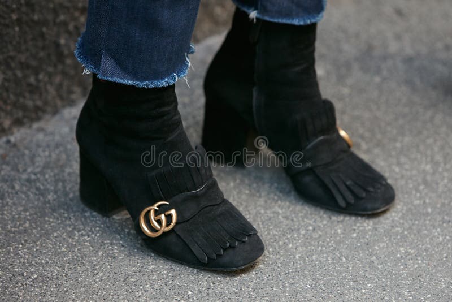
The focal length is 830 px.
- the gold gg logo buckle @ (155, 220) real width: 4.0 centimetres
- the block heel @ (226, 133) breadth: 6.4 centimetres
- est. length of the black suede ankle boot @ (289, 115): 26.2 centimetres
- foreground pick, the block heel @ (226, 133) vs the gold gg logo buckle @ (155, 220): the gold gg logo buckle
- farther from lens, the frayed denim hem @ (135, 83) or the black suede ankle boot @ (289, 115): the black suede ankle boot
